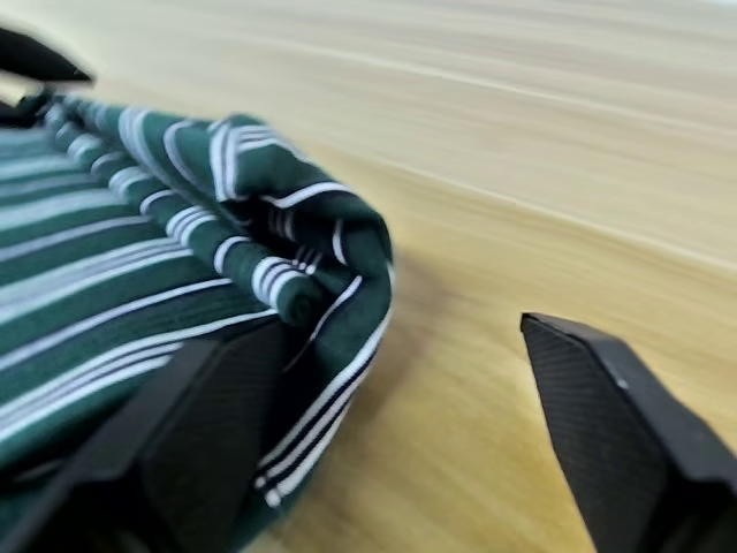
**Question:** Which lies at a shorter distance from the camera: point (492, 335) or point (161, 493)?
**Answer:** point (161, 493)

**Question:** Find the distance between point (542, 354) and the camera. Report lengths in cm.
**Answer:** 8.9

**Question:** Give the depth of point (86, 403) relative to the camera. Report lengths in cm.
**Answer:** 9.0

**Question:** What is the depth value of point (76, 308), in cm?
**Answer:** 10.7

